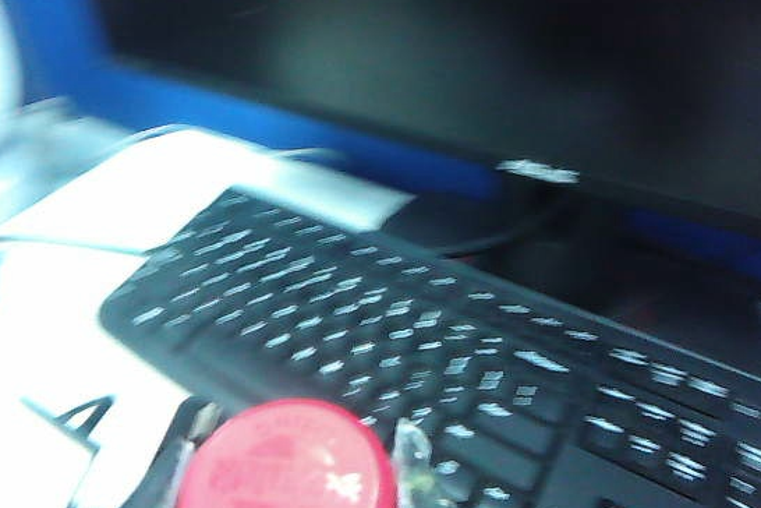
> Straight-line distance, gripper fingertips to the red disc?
0.3 inches
